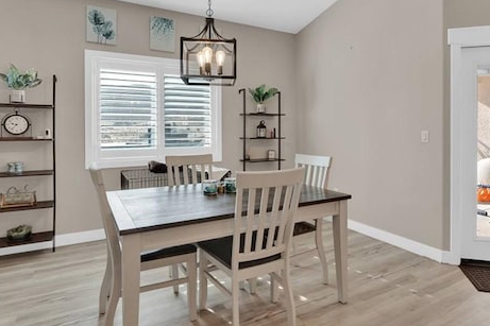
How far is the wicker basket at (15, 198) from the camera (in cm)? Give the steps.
Edge pixels: (0, 198), (36, 195)
Real size ~ 37.6 cm
Size in the image = sqrt((36 - 0)**2 + (198 - 195)**2) = 36 px
Focal length ~ 320 px
Depth = focal length * real size / size in the image = 320 * 37.6 / 36 = 334.2 cm
